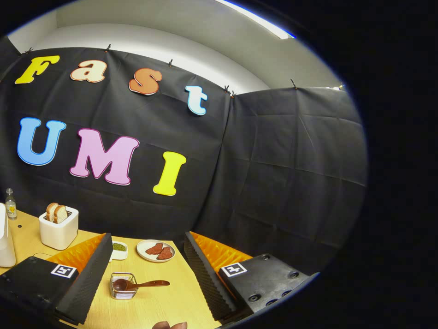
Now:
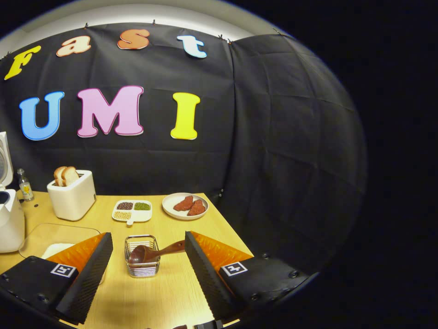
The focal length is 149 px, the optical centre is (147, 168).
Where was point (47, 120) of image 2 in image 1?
[43, 147]
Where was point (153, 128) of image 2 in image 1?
[139, 181]
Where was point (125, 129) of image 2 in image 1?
[114, 178]
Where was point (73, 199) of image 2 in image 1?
[61, 234]
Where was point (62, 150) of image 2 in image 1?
[51, 181]
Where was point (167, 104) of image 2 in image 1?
[156, 161]
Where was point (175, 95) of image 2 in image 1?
[165, 153]
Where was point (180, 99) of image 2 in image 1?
[169, 159]
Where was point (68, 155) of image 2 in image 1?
[56, 187]
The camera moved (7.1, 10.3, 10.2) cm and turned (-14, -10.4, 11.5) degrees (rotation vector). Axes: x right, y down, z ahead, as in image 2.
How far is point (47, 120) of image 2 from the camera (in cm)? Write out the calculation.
Match in image 1: (43, 147)
Lens distortion: too large to triangulate
Estimated depth ≈ 65.3 cm
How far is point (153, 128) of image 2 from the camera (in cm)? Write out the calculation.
Match in image 1: (139, 181)
Lens distortion: too large to triangulate
Estimated depth ≈ 75.8 cm
